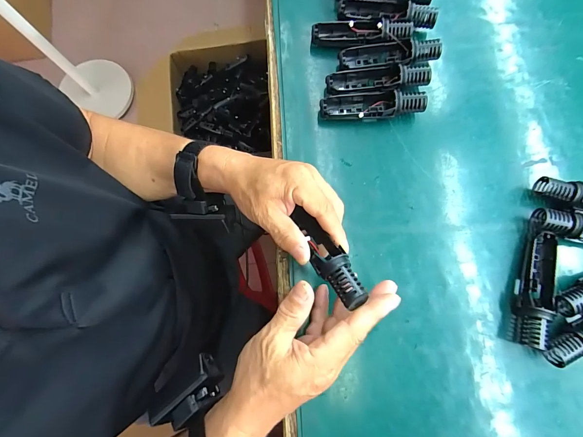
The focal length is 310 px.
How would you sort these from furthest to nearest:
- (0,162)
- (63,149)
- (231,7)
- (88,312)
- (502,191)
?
(231,7), (502,191), (63,149), (88,312), (0,162)

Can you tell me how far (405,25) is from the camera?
37.6 cm

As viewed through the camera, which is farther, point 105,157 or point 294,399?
point 105,157

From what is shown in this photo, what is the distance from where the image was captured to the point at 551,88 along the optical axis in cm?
38.9

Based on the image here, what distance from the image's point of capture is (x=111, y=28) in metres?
1.574

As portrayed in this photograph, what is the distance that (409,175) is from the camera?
1.197 feet

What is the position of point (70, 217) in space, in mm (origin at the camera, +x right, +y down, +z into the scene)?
(-177, -1, 246)

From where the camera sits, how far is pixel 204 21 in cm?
157.9

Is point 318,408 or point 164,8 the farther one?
point 164,8

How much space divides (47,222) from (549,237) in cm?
46.6

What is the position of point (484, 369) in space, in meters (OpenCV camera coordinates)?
(0.199, 0.156, 0.317)

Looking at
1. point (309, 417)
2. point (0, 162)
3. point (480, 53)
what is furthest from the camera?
point (480, 53)

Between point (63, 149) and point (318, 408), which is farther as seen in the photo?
point (318, 408)

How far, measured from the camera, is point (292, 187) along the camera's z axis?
0.916ft

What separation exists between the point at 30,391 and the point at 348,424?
0.871 ft

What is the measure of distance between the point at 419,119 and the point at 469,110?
0.063 meters

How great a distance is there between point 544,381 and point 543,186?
208 millimetres

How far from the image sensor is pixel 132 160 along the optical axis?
33.4cm

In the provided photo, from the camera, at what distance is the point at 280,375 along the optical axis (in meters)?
0.235

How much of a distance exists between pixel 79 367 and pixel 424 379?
0.310 metres

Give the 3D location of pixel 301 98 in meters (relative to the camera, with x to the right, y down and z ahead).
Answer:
(0.013, -0.152, 0.388)

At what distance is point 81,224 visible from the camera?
256mm

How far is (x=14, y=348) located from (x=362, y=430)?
297 millimetres
